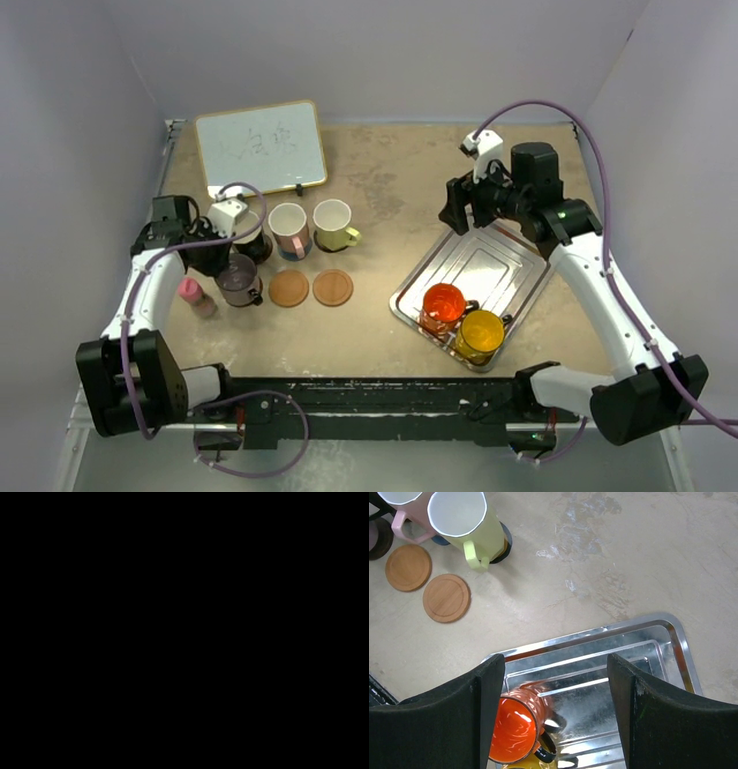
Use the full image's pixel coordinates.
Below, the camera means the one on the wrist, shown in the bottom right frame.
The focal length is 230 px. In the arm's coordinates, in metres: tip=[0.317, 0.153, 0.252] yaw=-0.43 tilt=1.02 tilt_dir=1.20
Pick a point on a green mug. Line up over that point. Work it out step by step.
Green mug: pixel (464, 521)
Going straight down, the gripper lands at: (569, 660)
Gap right in the picture ≈ -0.155 m
Gap up in the picture ≈ 0.208 m
Picture right, in the arm's axes = (cos(yaw), sin(yaw)) = (cos(-0.43), sin(-0.43)) = (0.909, -0.417)
Picture up, in the arm's axes = (-sin(yaw), cos(yaw)) = (0.417, 0.909)
Move = gap right * picture right + gap up * picture up = -0.155 * (0.909, -0.417) + 0.208 * (0.417, 0.909) = (-0.054, 0.254) m
New position = tip + move = (0.317, 0.153) + (-0.054, 0.254) = (0.263, 0.407) m
Length of the move = sqrt((-0.054)^2 + 0.254^2) = 0.260 m
Lined up before moving (within 0.02 m)? 0.260 >= 0.02, so no
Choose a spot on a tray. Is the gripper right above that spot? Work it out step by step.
Tray: pixel (669, 623)
Going straight down, the gripper lands at: (569, 660)
Gap right in the picture ≈ 0.164 m
Gap up in the picture ≈ 0.058 m
Picture right, in the arm's axes = (cos(yaw), sin(yaw)) = (cos(-0.43), sin(-0.43)) = (0.909, -0.417)
Picture up, in the arm's axes = (-sin(yaw), cos(yaw)) = (0.417, 0.909)
Move = gap right * picture right + gap up * picture up = 0.164 * (0.909, -0.417) + 0.058 * (0.417, 0.909) = (0.173, -0.016) m
New position = tip + move = (0.317, 0.153) + (0.173, -0.016) = (0.490, 0.137) m
Length of the move = sqrt(0.173^2 + (-0.016)^2) = 0.174 m
Lined up (within 0.02 m)? 0.174 >= 0.02, so no
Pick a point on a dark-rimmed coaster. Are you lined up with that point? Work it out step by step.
Dark-rimmed coaster: pixel (505, 545)
Going straight down, the gripper lands at: (569, 660)
Gap right in the picture ≈ -0.113 m
Gap up in the picture ≈ 0.206 m
Picture right, in the arm's axes = (cos(yaw), sin(yaw)) = (cos(-0.43), sin(-0.43)) = (0.909, -0.417)
Picture up, in the arm's axes = (-sin(yaw), cos(yaw)) = (0.417, 0.909)
Move = gap right * picture right + gap up * picture up = -0.113 * (0.909, -0.417) + 0.206 * (0.417, 0.909) = (-0.017, 0.234) m
New position = tip + move = (0.317, 0.153) + (-0.017, 0.234) = (0.300, 0.387) m
Length of the move = sqrt((-0.017)^2 + 0.234^2) = 0.235 m
Lined up (within 0.02 m)? 0.235 >= 0.02, so no
